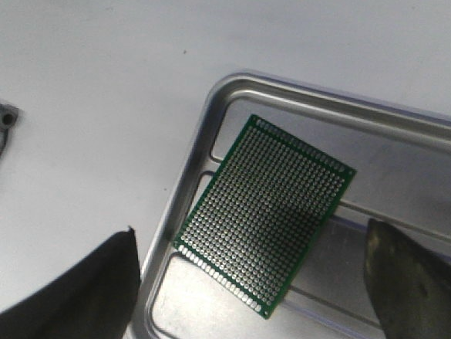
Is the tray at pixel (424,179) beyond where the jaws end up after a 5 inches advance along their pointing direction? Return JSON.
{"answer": false}
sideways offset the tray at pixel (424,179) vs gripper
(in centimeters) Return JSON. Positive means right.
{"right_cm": 7.7}
